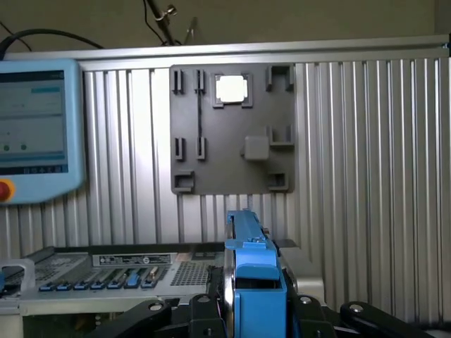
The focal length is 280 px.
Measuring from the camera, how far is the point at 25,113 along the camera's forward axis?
44.0cm

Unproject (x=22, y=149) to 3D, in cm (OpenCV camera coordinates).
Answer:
(-32.5, -3.6, 44.0)

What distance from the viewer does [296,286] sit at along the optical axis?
307mm

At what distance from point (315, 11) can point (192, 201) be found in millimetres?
1270

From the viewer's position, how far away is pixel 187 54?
1.527 feet

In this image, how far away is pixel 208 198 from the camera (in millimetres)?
473

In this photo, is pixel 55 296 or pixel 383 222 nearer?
pixel 55 296

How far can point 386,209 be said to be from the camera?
469 millimetres

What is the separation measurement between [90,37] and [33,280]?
1326 mm

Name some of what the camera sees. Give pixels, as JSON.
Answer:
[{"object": "red button", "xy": [6, 191]}]

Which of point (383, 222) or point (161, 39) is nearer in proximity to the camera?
point (383, 222)

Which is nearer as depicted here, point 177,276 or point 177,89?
point 177,276

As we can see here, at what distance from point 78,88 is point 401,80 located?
0.53 metres

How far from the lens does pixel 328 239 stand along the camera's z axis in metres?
0.47

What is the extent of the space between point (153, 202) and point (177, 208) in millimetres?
43

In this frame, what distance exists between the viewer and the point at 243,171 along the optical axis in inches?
18.32

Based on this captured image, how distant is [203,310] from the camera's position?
0.297 feet

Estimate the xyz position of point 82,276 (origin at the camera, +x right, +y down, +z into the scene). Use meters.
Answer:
(-0.209, 0.153, 0.404)
